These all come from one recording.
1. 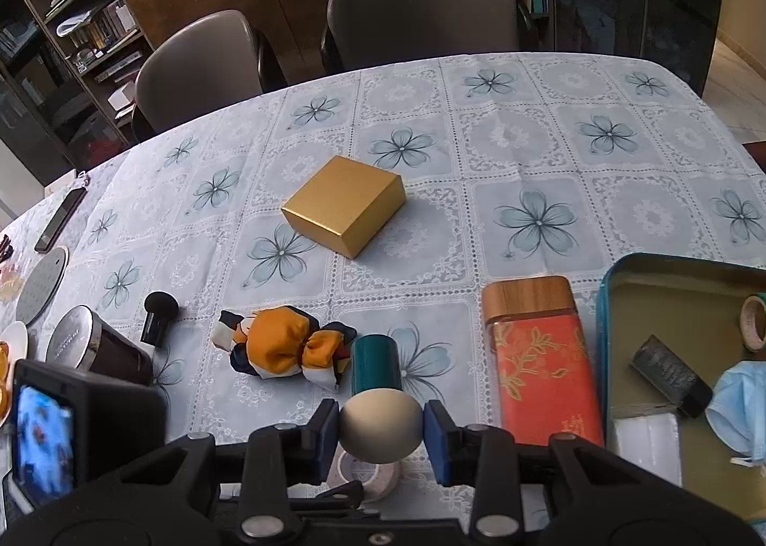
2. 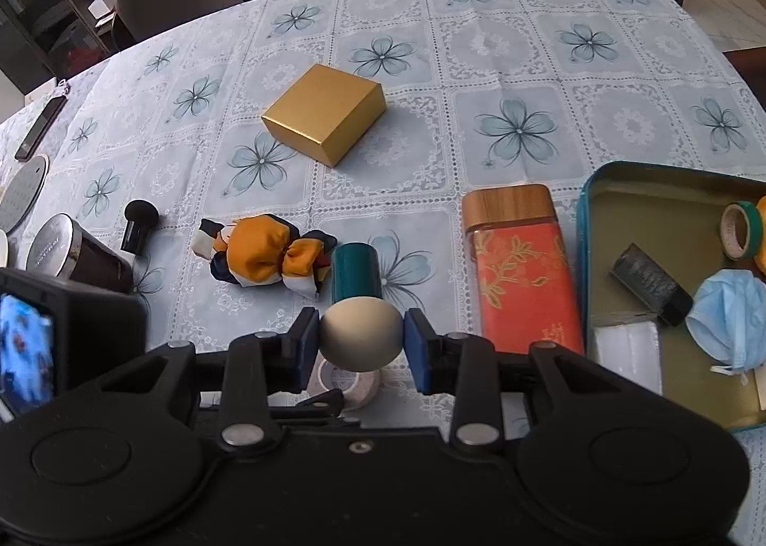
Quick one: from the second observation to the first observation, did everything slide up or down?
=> Down.
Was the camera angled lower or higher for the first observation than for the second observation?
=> Higher.
